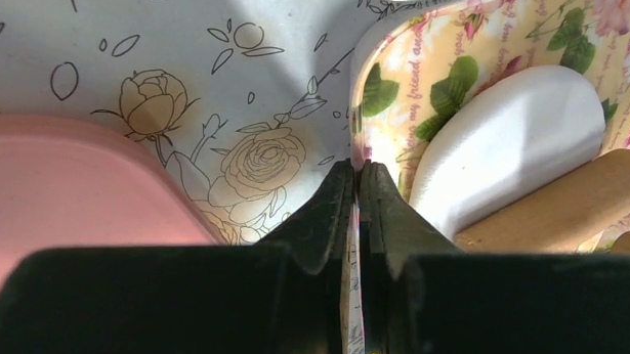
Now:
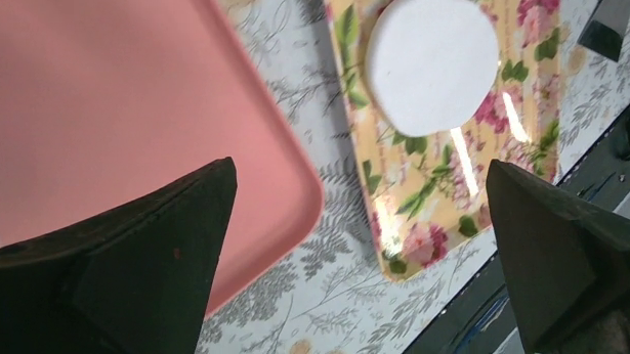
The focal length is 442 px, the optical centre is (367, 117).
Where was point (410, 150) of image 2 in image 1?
hidden
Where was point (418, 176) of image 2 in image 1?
hidden
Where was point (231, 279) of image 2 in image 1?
out of view
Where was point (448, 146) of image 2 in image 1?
hidden
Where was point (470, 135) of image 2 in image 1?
hidden
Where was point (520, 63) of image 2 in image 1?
hidden
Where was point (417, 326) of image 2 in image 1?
out of view
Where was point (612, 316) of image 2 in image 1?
on the gripper
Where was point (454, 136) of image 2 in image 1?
hidden
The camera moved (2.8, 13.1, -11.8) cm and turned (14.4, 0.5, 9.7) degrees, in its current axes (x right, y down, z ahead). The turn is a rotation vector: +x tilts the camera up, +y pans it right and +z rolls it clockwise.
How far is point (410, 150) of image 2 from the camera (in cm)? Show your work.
Match in image 1: hidden, so can't triangulate
Depth: about 33.7 cm
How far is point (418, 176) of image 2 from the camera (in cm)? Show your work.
Match in image 1: hidden, so can't triangulate
Depth: about 35.0 cm
